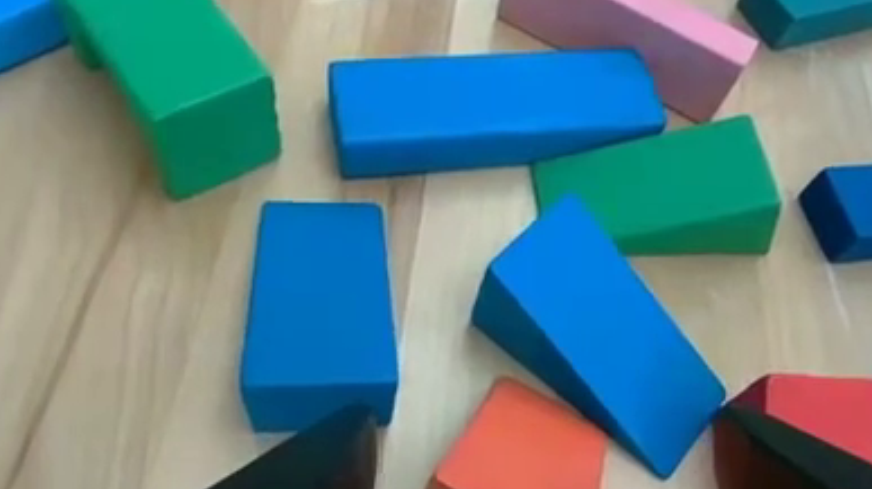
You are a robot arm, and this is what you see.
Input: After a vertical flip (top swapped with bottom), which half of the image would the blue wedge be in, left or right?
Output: Right
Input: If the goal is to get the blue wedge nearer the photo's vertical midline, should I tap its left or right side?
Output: Right
